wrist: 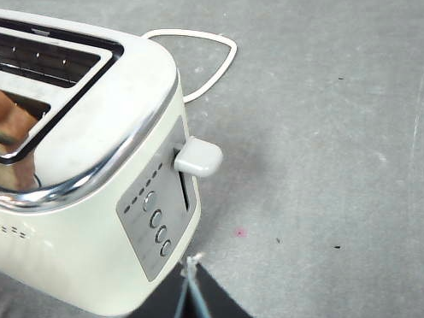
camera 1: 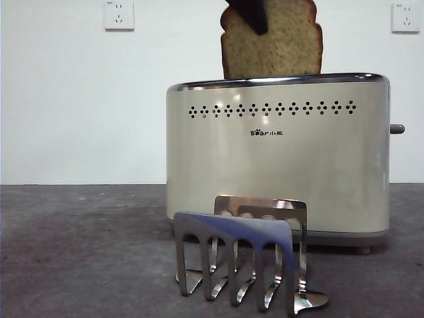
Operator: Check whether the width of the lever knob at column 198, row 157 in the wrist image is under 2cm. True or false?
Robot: false
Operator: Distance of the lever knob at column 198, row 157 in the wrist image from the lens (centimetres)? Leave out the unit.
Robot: 26.7
